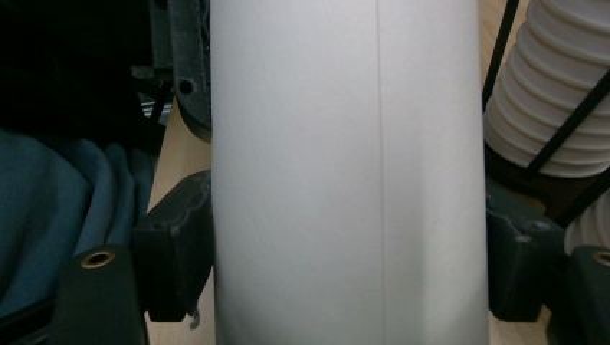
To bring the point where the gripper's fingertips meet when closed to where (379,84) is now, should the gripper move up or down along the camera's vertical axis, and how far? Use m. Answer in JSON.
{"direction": "up", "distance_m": 0.024}

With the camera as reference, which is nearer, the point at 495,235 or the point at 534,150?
the point at 495,235

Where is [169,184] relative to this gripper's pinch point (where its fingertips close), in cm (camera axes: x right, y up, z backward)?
(-12.4, -0.4, -15.4)

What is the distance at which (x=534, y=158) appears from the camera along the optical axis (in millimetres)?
204

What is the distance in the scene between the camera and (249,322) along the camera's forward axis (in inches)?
2.65

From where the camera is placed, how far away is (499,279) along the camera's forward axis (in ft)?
0.232

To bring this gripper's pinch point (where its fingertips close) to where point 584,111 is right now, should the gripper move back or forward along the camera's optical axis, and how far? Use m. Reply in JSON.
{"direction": "forward", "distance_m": 0.048}

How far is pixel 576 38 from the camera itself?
15.0 centimetres

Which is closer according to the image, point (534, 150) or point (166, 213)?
point (166, 213)

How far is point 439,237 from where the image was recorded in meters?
0.064

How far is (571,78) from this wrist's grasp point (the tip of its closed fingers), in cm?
14.9

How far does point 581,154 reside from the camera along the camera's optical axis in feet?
0.615

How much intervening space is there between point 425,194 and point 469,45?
0.036 metres

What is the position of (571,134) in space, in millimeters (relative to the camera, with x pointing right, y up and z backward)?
(154, 22, -179)

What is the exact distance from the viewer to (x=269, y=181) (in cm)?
6.4

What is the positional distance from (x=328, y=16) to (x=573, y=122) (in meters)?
0.178

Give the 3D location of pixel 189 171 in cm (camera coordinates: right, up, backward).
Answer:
(-10.0, 0.0, -27.2)

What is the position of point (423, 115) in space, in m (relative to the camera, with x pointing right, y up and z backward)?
(0.024, 0.011, -0.063)

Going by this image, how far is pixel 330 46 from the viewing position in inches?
2.39

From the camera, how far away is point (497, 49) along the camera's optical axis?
0.695 feet

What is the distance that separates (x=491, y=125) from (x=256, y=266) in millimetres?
221

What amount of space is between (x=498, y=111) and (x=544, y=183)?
0.057 m

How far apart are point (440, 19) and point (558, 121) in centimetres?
16.4

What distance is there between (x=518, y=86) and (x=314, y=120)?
189 millimetres

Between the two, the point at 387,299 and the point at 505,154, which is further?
the point at 505,154
